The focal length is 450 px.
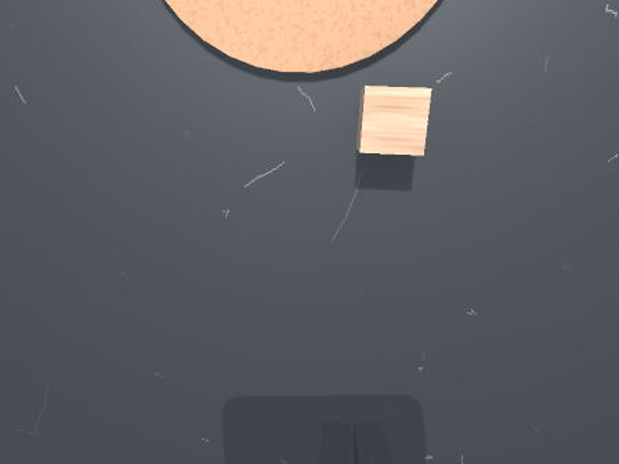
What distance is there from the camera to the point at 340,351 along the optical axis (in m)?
0.170

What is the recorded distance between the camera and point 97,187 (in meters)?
0.158

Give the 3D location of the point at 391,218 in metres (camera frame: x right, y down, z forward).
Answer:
(0.028, -0.004, 0.156)

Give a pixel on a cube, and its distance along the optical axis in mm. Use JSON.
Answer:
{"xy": [393, 120], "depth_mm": 130}

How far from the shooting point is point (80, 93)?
0.492 feet

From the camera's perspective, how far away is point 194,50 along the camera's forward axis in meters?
0.145

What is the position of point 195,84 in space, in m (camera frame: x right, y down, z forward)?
(-0.037, -0.048, 0.148)

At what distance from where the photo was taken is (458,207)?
0.505ft

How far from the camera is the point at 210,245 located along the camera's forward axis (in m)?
0.161

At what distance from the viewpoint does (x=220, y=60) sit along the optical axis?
145 millimetres

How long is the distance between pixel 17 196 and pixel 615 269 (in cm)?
21.3

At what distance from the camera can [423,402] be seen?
174 mm
